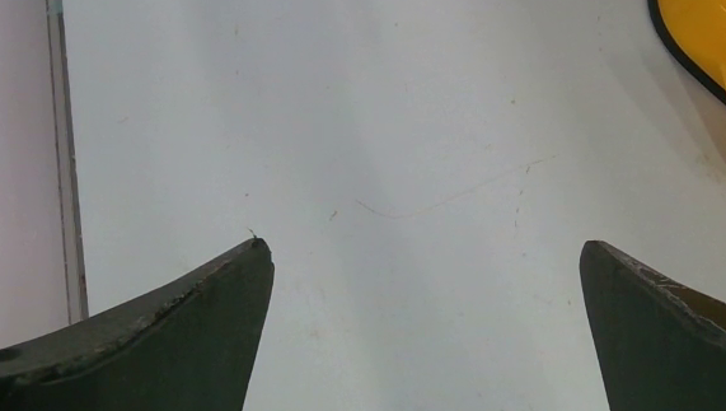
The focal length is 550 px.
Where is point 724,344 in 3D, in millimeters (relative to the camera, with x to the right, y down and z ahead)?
(52, 20, 74)

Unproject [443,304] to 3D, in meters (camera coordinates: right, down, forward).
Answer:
(0.060, 0.073, 0.403)

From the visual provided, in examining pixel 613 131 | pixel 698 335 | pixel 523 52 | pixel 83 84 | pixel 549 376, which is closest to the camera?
pixel 698 335

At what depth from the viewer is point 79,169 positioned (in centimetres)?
50.2

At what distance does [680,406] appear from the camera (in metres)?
0.085

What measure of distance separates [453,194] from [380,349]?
0.130 meters

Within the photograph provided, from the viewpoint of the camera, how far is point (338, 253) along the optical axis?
0.432m

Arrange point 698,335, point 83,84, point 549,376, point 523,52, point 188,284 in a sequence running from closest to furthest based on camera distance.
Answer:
1. point 698,335
2. point 188,284
3. point 549,376
4. point 523,52
5. point 83,84

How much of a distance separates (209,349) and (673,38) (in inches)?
18.10

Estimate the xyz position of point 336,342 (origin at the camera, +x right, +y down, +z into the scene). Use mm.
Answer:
(-18, 101, 411)

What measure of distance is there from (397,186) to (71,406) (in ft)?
1.225

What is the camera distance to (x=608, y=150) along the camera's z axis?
16.25 inches

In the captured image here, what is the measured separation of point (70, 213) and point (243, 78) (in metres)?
0.186

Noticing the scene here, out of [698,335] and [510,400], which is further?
[510,400]

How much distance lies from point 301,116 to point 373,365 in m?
0.215

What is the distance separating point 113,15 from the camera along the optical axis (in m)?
0.554

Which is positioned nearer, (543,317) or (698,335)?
(698,335)

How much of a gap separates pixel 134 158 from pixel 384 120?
220 millimetres

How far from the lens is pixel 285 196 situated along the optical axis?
1.497ft

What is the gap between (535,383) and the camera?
37.3 centimetres

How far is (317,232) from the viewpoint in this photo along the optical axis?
1.447 ft

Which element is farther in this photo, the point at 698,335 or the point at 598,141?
the point at 598,141

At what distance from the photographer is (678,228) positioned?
384 millimetres
